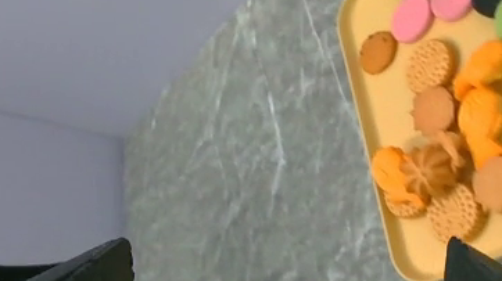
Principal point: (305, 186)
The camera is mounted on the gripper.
Taking the camera as the origin, where is the orange cookie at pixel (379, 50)? Express it as x, y, z in centimeters along x right, y down, z forward.
=> (7.0, -12.8, 51.3)
